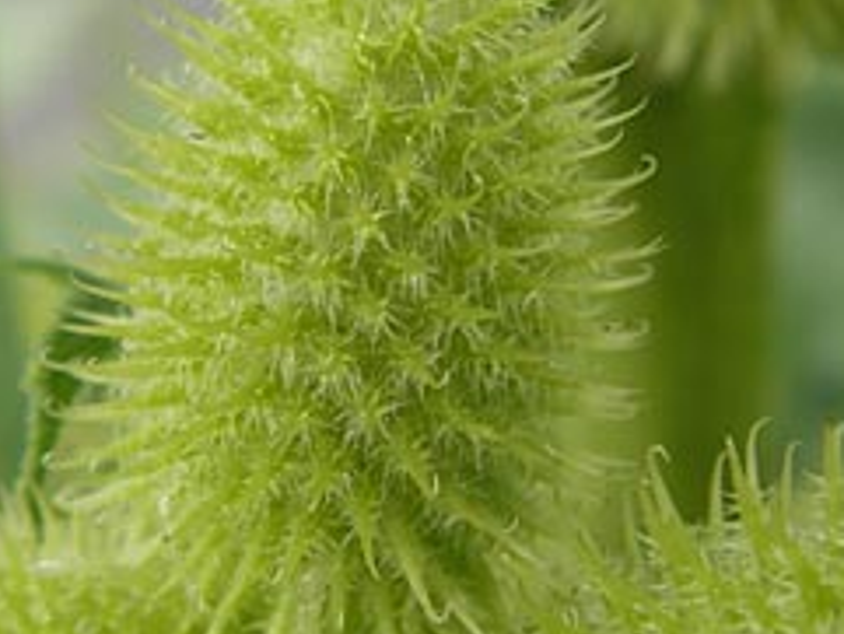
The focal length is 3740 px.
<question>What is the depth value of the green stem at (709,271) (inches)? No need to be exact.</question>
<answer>around 6 inches</answer>
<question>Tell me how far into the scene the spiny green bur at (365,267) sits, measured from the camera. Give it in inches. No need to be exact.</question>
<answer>around 4 inches</answer>
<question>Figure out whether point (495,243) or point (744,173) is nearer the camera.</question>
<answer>point (495,243)</answer>
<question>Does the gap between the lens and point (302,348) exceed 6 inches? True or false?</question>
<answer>false</answer>
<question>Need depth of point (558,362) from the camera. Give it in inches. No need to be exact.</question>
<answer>around 4 inches</answer>
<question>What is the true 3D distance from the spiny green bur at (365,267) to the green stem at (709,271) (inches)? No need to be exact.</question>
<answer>around 2 inches</answer>
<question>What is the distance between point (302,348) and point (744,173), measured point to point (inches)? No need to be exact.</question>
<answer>around 2 inches</answer>
